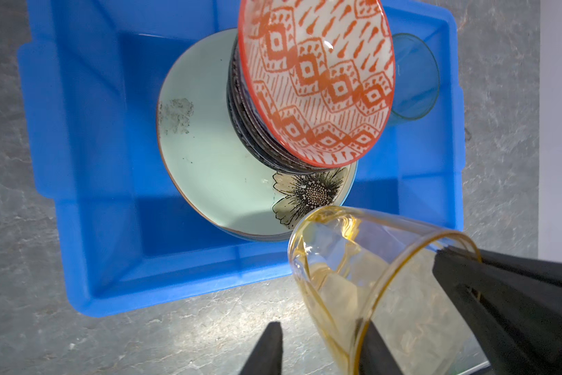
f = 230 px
The plastic bin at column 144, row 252 lies to the gripper's left.
The axial distance from the jaws to the plastic bin is 5.3 inches.
